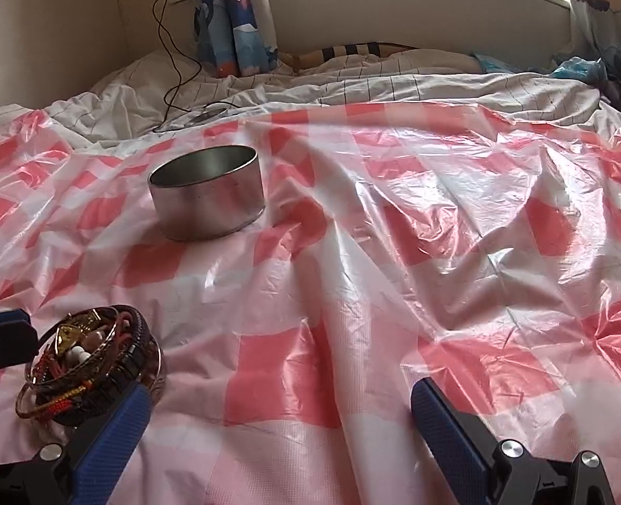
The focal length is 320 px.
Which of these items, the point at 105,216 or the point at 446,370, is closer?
the point at 446,370

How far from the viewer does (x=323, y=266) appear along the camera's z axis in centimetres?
18.5

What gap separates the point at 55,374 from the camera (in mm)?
121

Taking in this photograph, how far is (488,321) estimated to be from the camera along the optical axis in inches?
5.90

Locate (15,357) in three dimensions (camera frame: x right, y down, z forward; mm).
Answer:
(-120, 38, 84)

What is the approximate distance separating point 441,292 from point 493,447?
0.355ft

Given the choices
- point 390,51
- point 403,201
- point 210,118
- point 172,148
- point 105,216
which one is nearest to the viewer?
point 403,201

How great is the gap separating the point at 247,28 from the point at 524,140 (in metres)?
0.851

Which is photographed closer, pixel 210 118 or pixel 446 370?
pixel 446 370

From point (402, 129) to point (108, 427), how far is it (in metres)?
0.466

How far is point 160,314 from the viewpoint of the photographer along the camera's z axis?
0.182m

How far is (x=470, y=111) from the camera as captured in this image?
42.6 cm

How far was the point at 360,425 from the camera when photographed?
0.102 metres

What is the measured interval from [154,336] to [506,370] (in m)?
0.188

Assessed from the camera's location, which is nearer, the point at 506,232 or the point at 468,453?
the point at 468,453

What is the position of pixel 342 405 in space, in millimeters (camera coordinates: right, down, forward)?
(13, 58, 113)

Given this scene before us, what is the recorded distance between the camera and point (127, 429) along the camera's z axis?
0.255 ft

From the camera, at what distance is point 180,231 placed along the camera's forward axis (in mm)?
252

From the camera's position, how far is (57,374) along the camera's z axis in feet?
0.397

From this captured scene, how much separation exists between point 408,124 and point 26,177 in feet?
1.960

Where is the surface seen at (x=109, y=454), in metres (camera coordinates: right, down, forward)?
(-0.056, 0.055, 0.063)

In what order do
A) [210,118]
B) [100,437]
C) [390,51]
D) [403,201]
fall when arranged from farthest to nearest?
[390,51] → [210,118] → [403,201] → [100,437]

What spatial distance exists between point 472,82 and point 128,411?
867mm
